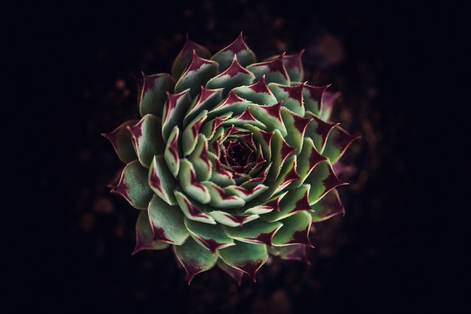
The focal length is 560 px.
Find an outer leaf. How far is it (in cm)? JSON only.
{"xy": [147, 139], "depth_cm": 16.6}
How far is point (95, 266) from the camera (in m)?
0.23
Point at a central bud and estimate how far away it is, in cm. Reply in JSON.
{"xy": [237, 155], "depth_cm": 17.8}
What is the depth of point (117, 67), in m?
0.23
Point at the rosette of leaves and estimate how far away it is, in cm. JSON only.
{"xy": [230, 159], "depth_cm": 17.5}
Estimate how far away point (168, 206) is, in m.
0.17
